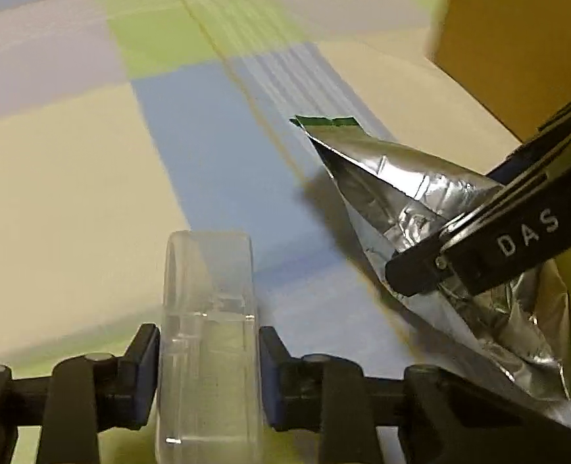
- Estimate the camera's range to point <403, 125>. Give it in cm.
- 31.3 centimeters.
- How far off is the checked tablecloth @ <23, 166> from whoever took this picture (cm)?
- 25.2 centimeters.
